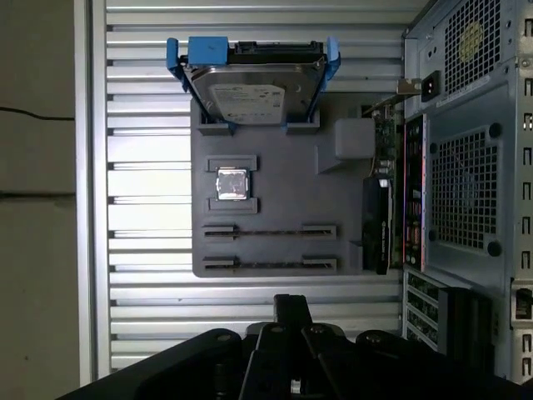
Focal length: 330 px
Of the black expansion card located at [375, 226] and the small square processor chip located at [231, 184], the one nearer the lens is the black expansion card.
The small square processor chip located at [231, 184] is roughly 0.035m across.
The actual distance between the black expansion card located at [375, 226] and the small square processor chip located at [231, 184] is close to 0.154m.
